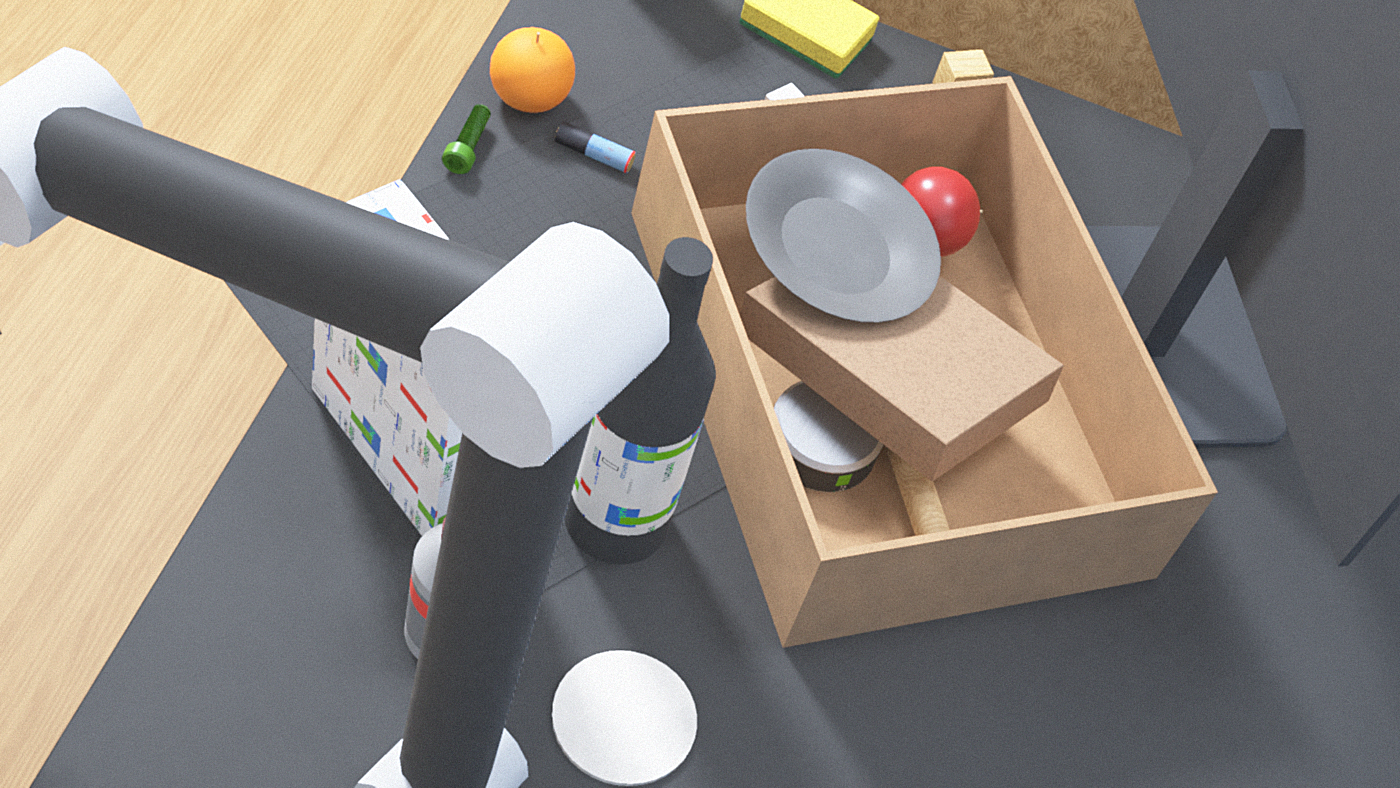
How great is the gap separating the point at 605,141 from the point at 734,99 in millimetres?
140

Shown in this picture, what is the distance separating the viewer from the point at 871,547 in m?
1.34

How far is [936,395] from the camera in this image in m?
1.45

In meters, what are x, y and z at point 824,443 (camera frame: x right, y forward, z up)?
(0.091, 1.489, -0.036)

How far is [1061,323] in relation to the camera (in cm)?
159.3

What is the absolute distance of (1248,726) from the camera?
146.0cm

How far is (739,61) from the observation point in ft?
5.76

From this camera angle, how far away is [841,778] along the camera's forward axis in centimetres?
137.8

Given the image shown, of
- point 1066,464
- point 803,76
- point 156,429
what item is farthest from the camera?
point 156,429

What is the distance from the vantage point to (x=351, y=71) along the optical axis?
2827 millimetres

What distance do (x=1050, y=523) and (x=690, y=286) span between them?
1.086 feet

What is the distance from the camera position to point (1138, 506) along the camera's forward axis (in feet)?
4.61

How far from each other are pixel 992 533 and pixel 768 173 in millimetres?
334

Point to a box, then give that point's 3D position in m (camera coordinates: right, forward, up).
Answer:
(909, 370), at (0.151, 1.465, 0.017)

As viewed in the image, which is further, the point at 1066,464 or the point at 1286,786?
the point at 1066,464

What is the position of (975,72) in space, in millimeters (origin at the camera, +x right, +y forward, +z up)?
(236, 1746, 276)

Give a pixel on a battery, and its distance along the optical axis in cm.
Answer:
[595,147], 164.7 cm

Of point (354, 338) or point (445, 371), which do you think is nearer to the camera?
point (445, 371)

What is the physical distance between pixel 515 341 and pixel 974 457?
795mm
